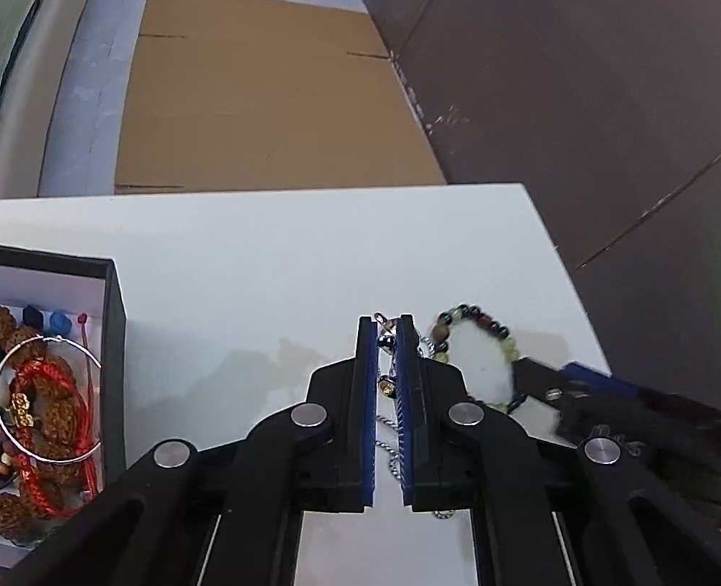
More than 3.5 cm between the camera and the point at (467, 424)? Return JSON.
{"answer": true}
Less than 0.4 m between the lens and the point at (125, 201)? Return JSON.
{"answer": true}
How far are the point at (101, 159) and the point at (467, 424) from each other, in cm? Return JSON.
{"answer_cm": 81.8}
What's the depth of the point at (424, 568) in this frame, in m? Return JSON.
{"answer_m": 0.188}
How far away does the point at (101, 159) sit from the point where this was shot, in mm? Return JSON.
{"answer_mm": 677}
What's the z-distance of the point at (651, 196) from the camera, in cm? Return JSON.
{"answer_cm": 53.9}
